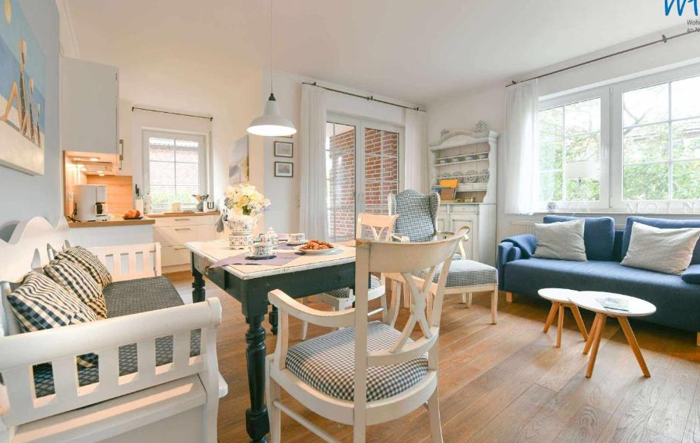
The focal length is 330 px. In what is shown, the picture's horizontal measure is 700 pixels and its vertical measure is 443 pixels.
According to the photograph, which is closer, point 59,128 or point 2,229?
point 2,229

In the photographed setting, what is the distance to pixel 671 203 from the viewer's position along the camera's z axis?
312 centimetres

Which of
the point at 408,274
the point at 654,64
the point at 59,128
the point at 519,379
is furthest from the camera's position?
the point at 654,64

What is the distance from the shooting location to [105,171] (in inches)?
165

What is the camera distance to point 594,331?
2.06 m

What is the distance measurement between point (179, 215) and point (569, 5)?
17.5 feet

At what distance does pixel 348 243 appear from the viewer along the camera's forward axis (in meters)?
2.22

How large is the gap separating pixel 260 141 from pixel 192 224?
6.54 feet

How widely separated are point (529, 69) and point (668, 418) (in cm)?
381

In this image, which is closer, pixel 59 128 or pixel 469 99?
pixel 59 128

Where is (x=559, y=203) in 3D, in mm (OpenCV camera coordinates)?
(2574, -222, 3920)

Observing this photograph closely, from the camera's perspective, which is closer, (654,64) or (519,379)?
(519,379)

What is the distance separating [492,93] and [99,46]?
4706mm

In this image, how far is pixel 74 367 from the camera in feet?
2.75

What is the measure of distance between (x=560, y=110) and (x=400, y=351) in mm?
4220

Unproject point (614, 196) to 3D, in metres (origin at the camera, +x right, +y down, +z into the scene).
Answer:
(2.92, -0.28, 3.50)

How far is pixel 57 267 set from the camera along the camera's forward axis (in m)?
1.47

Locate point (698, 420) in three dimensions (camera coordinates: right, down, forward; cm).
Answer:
(162, 93, 148)

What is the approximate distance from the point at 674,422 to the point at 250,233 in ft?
7.84

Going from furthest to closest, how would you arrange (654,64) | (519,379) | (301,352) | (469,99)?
(469,99), (654,64), (519,379), (301,352)

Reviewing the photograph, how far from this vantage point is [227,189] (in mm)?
2114

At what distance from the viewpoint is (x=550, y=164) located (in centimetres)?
405

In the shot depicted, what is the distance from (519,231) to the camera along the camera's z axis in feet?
13.7
